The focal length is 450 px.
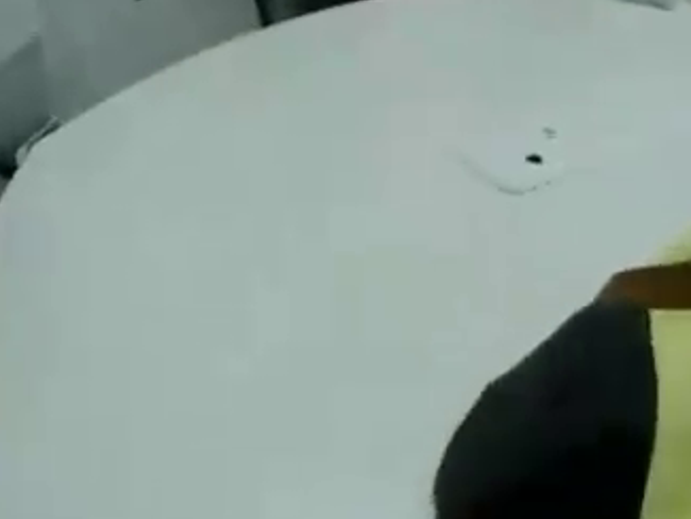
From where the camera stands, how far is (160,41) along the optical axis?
6.418 ft

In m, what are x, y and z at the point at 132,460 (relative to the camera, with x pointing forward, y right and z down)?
(0.158, -0.091, 0.076)

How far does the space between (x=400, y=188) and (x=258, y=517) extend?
177mm

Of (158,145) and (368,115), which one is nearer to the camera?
(368,115)

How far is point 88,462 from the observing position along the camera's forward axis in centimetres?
16.2

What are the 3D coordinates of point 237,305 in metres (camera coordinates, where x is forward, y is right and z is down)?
(0.207, -0.051, 0.020)

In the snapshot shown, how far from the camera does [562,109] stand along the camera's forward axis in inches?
11.22

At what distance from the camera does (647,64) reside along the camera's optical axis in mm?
349

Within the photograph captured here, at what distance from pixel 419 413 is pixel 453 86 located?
279 millimetres

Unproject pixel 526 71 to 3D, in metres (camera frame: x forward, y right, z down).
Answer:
(0.348, 0.146, -0.170)

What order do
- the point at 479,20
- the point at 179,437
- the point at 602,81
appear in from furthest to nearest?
the point at 479,20, the point at 602,81, the point at 179,437

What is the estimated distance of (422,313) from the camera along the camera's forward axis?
17.8 cm

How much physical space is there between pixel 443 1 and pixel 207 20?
181.8 centimetres

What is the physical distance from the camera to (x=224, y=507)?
0.448ft

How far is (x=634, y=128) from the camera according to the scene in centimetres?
25.6

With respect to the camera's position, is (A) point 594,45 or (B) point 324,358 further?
(A) point 594,45

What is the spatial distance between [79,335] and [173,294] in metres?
0.067

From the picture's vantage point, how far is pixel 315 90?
0.386 metres

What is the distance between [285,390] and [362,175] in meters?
0.140

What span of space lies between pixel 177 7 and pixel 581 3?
1.991 m

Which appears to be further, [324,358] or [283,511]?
[324,358]

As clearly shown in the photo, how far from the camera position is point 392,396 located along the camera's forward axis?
0.154m

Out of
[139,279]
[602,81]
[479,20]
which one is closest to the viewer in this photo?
[139,279]
